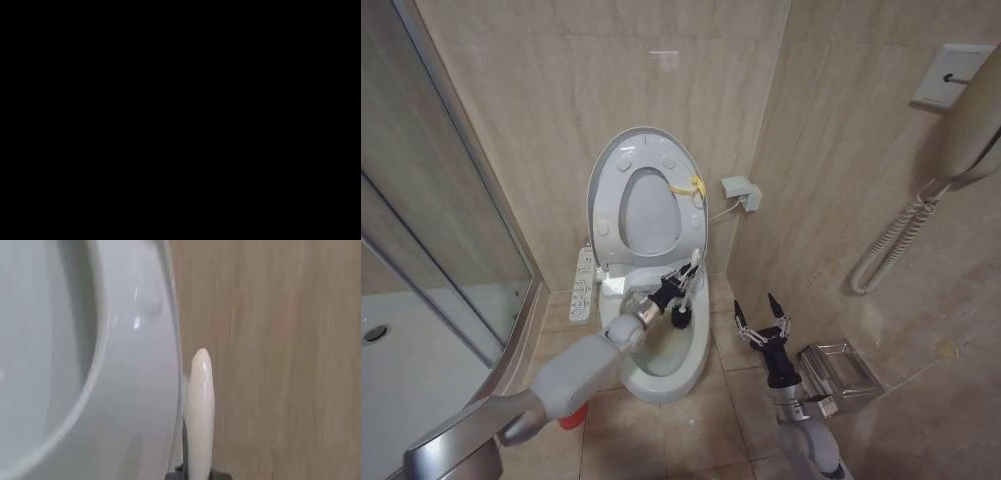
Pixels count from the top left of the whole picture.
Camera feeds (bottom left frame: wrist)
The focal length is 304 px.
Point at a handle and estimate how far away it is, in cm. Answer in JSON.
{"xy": [199, 420], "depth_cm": 20.7}
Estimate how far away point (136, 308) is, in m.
0.27
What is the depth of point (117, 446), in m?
0.25
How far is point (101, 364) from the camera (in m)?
0.24
